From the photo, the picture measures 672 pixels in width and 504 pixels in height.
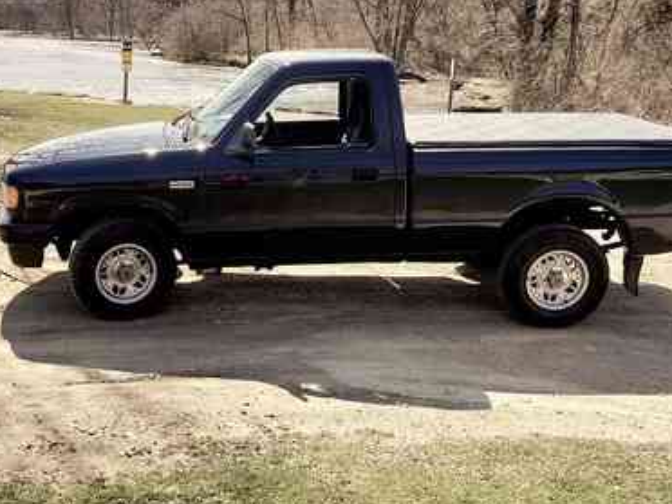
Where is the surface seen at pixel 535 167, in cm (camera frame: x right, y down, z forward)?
(141, -60, 683)

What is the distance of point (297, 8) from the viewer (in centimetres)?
6795

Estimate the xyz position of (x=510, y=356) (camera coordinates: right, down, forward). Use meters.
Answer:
(1.18, 0.72, 6.48)

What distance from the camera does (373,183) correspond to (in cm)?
671

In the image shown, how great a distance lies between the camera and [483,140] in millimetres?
6886

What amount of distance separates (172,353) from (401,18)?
97.9ft

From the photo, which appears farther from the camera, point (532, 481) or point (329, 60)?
point (329, 60)

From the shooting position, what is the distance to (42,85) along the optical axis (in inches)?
1239

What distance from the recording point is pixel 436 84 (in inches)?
1418

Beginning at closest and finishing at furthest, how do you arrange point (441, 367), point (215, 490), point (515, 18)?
point (215, 490), point (441, 367), point (515, 18)

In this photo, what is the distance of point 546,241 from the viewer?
6.92m

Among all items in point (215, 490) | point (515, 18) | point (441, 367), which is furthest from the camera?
point (515, 18)

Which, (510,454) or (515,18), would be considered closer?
(510,454)

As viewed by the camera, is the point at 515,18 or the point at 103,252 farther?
the point at 515,18

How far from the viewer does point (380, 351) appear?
6.44 meters

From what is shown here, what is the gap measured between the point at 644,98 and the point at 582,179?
1493 centimetres

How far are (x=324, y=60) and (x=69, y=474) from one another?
366 centimetres

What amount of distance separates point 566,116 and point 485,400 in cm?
312

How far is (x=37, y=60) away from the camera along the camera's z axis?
51.2 m

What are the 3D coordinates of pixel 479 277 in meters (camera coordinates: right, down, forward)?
(1.24, 0.22, 8.25)

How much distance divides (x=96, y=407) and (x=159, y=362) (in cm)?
85

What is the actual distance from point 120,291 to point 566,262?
3.28m

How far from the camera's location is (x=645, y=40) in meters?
22.2
